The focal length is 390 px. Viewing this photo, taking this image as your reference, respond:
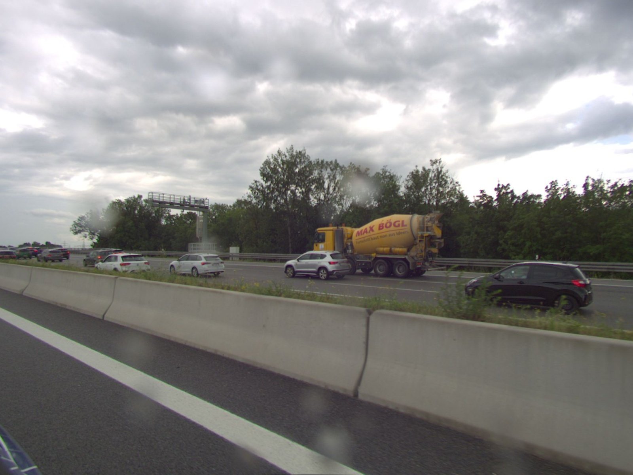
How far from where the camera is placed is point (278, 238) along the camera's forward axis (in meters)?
78.7

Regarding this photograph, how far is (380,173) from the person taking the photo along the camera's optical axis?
78724mm

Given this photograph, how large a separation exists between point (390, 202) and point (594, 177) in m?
27.3

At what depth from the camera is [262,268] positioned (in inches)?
1249

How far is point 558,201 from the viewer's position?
50.5m

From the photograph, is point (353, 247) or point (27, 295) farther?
point (353, 247)

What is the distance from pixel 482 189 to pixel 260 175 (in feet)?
125

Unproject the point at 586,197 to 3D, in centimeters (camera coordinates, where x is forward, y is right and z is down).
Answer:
(4839, 3273, -470)

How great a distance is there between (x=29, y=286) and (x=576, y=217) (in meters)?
57.8

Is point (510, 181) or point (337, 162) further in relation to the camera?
point (337, 162)

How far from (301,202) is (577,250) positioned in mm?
40385

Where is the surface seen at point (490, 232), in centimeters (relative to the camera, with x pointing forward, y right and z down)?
(5694, 2495, -64)

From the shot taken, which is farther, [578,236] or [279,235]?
[279,235]

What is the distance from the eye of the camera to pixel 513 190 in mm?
60969

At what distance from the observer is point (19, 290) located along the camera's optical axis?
11.7 meters

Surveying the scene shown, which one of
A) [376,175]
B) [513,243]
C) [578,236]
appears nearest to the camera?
[578,236]

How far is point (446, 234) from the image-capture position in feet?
73.5

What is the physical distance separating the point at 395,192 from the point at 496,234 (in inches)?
695

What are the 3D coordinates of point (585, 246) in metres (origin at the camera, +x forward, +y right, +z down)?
(47.61, 32.14, 0.96)

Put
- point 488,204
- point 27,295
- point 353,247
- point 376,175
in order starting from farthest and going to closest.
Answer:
point 376,175 → point 488,204 → point 353,247 → point 27,295

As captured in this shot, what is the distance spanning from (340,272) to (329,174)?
5747 centimetres

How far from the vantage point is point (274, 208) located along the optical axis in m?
72.0

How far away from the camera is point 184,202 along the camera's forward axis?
5191 centimetres
